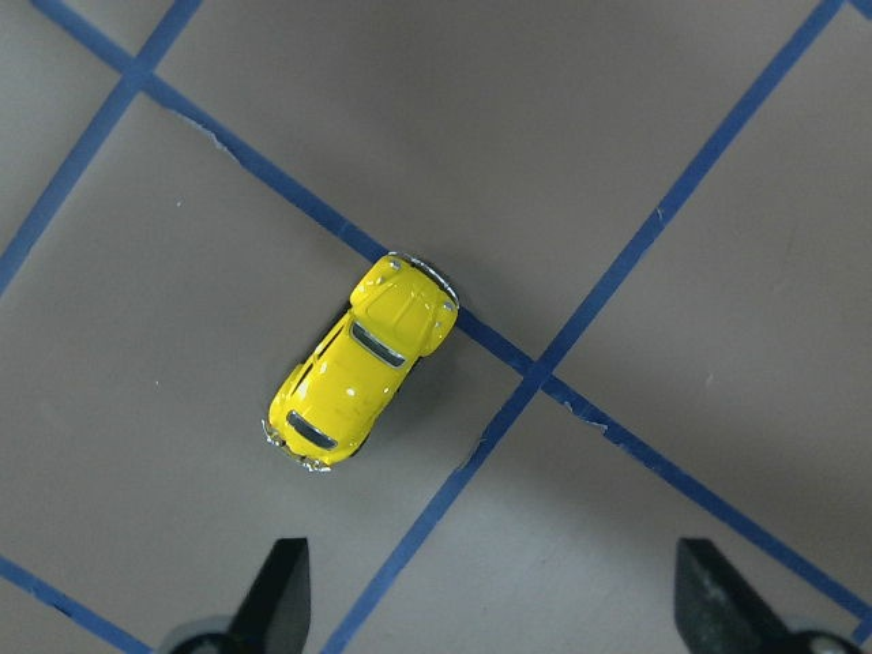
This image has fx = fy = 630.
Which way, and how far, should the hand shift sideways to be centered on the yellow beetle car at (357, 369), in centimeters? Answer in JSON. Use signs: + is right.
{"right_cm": -5.0}
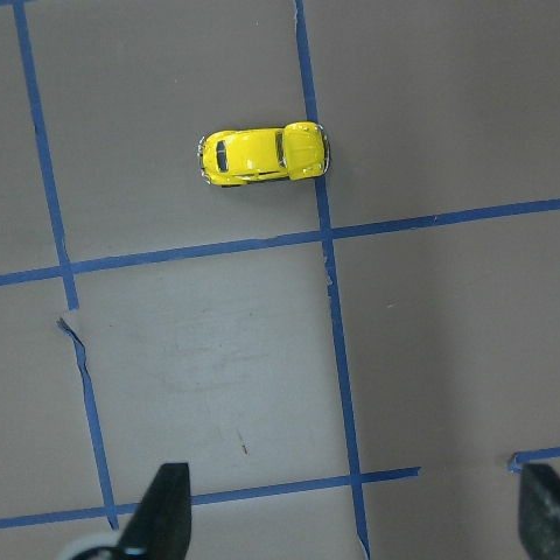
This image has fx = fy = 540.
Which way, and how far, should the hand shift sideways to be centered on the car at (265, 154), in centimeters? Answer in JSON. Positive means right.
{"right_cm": -5.1}
